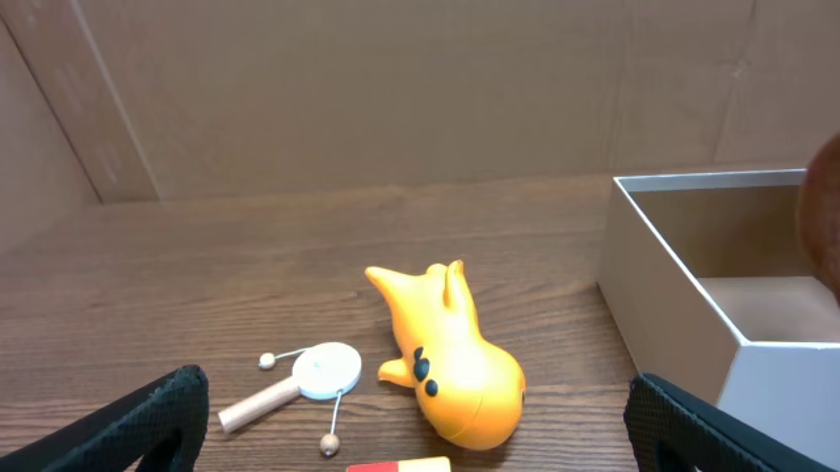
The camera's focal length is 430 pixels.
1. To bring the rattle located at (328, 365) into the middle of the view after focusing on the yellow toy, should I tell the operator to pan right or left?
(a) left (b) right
(a) left
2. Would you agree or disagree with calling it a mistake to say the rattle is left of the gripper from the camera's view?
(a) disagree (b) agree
(a) disagree
